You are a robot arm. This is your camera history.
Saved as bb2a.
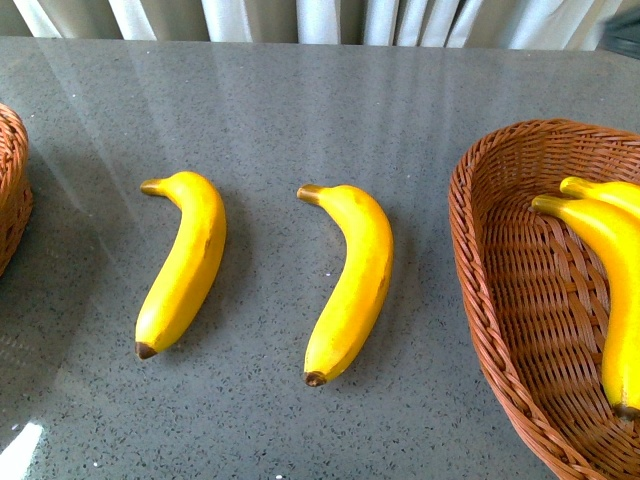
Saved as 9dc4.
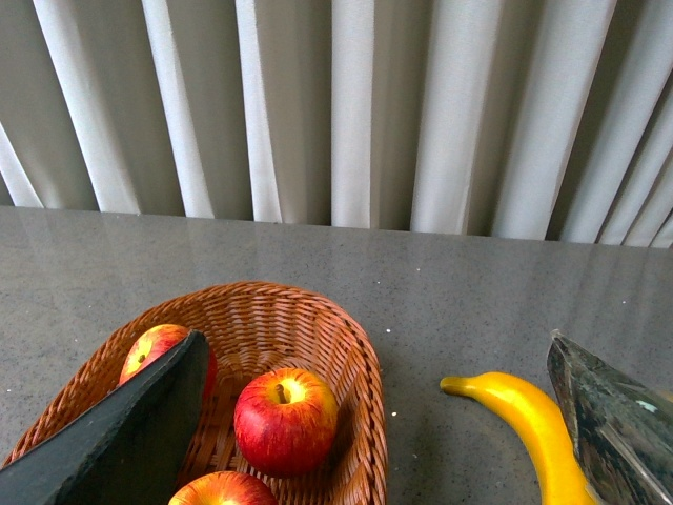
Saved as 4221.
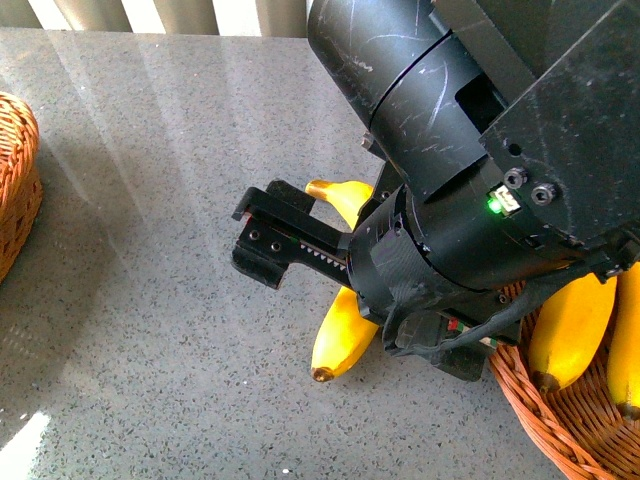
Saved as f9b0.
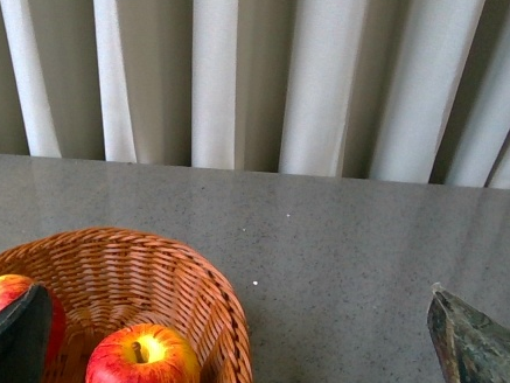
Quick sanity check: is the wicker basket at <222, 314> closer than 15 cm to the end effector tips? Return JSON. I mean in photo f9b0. {"result": false}
